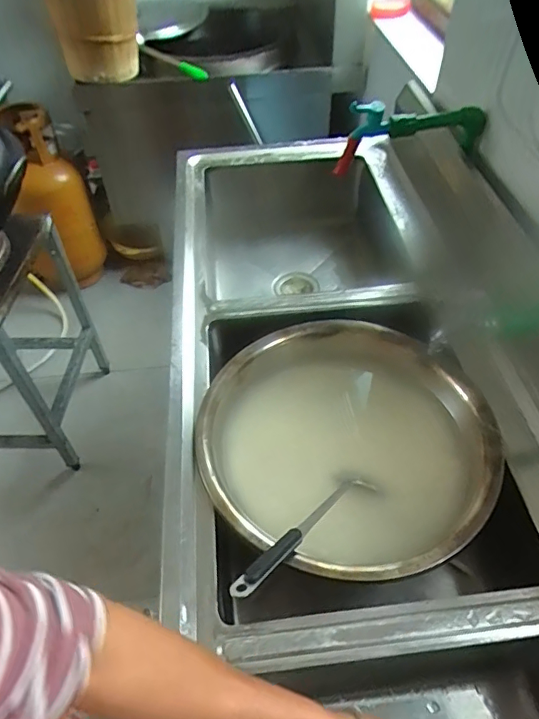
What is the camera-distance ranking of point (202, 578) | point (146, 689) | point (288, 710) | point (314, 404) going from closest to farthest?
1. point (146, 689)
2. point (288, 710)
3. point (202, 578)
4. point (314, 404)

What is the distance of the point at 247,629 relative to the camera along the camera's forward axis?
1.779 ft

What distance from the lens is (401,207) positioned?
1092 mm

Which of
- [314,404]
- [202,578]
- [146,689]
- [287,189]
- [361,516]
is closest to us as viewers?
[146,689]

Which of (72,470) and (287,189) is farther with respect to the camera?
(72,470)

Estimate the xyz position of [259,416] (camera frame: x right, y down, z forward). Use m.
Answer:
(-0.016, 0.087, 0.755)

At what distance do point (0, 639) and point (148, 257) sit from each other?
1.842 meters

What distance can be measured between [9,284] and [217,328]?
1.921ft

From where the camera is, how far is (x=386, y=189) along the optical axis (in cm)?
107.1

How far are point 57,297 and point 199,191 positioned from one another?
0.899 meters

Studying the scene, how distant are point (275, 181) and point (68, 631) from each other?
1080 mm

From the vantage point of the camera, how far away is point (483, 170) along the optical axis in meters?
0.930

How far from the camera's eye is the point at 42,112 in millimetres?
1526

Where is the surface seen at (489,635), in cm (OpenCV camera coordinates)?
(23.5, 29.5, 53.4)

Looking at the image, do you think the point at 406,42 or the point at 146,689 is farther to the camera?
the point at 406,42

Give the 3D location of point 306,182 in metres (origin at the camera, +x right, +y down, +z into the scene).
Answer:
(0.092, -0.437, 1.232)

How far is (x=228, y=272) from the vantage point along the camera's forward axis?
1181mm

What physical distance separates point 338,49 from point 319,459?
1240 millimetres

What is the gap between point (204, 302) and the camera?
859 millimetres

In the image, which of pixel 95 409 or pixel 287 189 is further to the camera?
pixel 95 409

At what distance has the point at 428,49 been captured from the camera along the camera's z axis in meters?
1.310

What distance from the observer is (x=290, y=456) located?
722 mm

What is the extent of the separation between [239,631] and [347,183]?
103.9 centimetres
